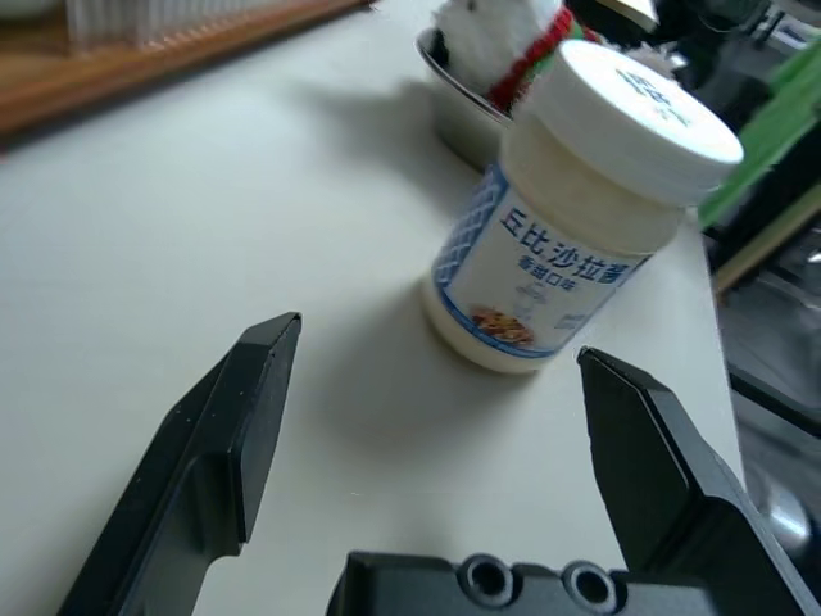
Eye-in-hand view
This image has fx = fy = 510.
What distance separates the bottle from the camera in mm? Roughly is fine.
~127 mm
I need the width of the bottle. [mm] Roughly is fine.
~51 mm
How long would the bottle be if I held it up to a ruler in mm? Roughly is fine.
~107 mm
